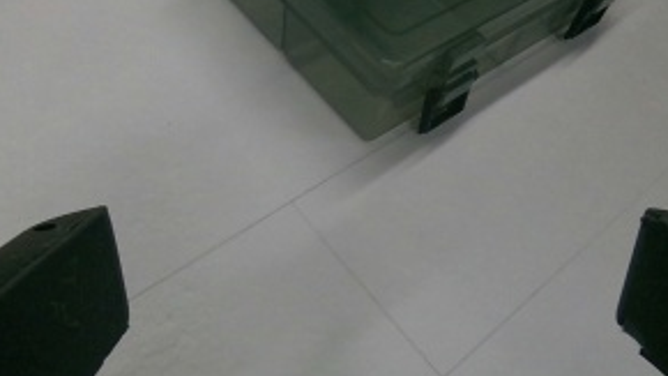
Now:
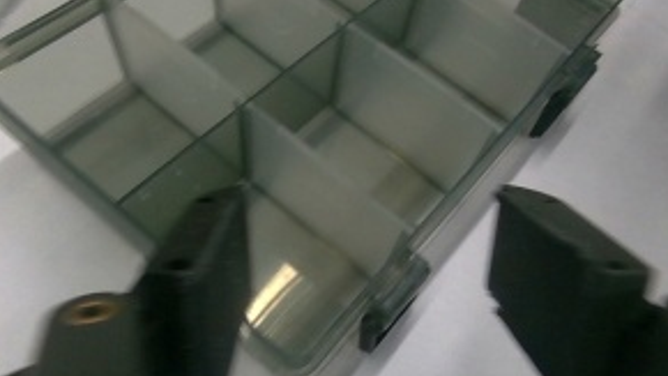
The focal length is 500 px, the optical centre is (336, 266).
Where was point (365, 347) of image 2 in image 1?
[421, 130]
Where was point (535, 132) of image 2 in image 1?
[568, 34]
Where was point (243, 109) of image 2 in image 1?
out of view
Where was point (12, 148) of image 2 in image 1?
out of view
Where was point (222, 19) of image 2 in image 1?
out of view
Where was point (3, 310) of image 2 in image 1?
[179, 65]
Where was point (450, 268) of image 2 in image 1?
[488, 110]
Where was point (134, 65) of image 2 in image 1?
out of view
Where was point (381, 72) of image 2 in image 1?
out of view
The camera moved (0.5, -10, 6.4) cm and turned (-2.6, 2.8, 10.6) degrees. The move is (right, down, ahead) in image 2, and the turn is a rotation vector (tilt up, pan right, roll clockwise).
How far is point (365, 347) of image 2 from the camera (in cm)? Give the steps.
Match in image 1: (421, 130)
Lens distortion: small
Without the rotation = (421, 130) rotated by (2.6, -2.8, -10.6) degrees = (368, 95)
Shift in y = 95 − 347 = -252 px
Pixels from centre = 95 − 266 = -171 px
Depth = (focal length × move down − pixels from centre × move ahead) / shift = (500 × (-10) − (-171) × 6.4) / (-252) = (-5000 − (-1094.4)) / (-252) = -3905.6 / (-252) = 15.5 cm
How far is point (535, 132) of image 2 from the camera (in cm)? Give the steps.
Match in image 1: (568, 34)
Lens distortion: small
Without the rotation = (568, 34) rotated by (2.6, -2.8, -10.6) degrees = (496, -26)
Shift in y = -26 − 132 = -158 px
Pixels from centre = -26 − 266 = -292 px
Depth = (focal length × move down − pixels from centre × move ahead) / shift = (500 × (-10) − (-292) × 6.4) / (-158) = (-5000 − (-1868.8)) / (-158) = -3131.2 / (-158) = 19.8 cm
